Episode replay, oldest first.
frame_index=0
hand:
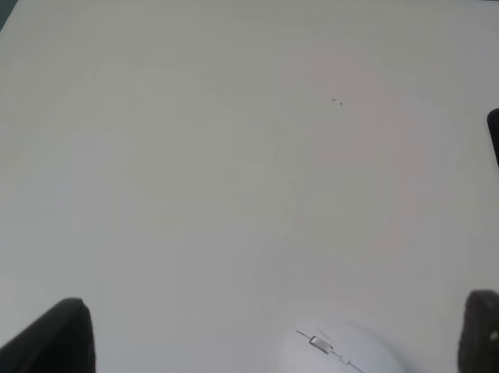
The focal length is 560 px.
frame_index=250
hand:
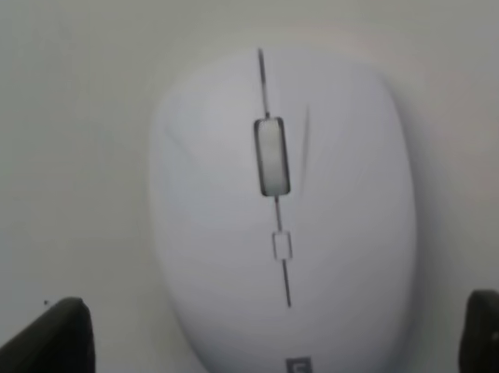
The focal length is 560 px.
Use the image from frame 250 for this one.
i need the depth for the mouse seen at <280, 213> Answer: It's roughly 117 mm from the lens.
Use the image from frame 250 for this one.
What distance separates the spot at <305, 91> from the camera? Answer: Looks like 116 mm.
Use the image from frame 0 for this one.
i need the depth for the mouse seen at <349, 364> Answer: 351 mm.
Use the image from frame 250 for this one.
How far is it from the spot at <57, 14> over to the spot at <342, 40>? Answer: Best guess: 64 mm.
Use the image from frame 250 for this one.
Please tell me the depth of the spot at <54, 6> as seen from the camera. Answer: Around 127 mm.
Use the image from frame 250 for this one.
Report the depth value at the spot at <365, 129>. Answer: Around 117 mm.
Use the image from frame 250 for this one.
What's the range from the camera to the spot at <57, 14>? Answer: 128 mm or so.
